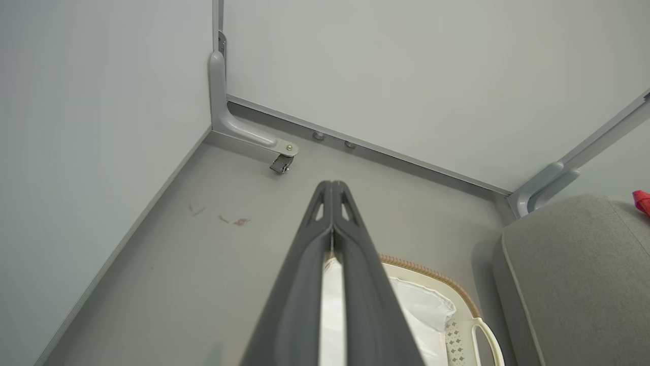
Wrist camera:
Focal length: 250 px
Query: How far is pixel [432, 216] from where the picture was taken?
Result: Approximately 71.8 centimeters.
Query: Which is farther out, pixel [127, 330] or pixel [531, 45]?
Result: Pixel [531, 45].
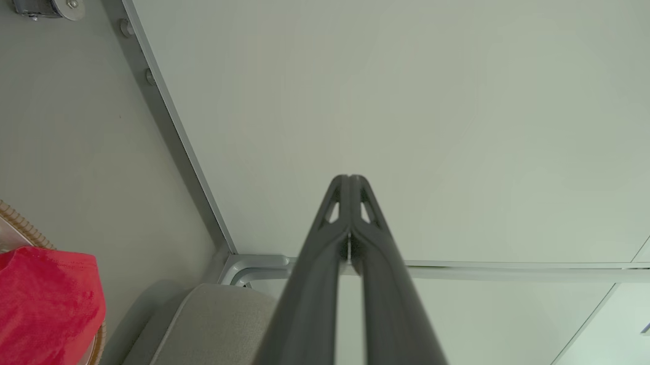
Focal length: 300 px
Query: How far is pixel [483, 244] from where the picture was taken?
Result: Approximately 77.1 centimeters.
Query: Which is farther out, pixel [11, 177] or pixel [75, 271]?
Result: Pixel [11, 177].
